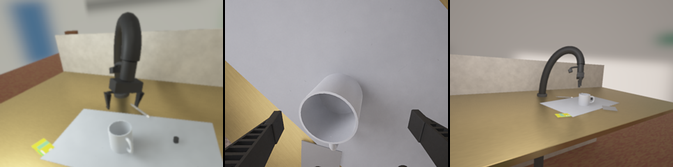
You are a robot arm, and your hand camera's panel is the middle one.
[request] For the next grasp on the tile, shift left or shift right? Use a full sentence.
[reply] Relative to the gripper, the tile is on the left.
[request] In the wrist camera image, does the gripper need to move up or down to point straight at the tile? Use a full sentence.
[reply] In the wrist camera frame, the gripper points at the tile by going down.
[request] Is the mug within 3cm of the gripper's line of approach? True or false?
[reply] false
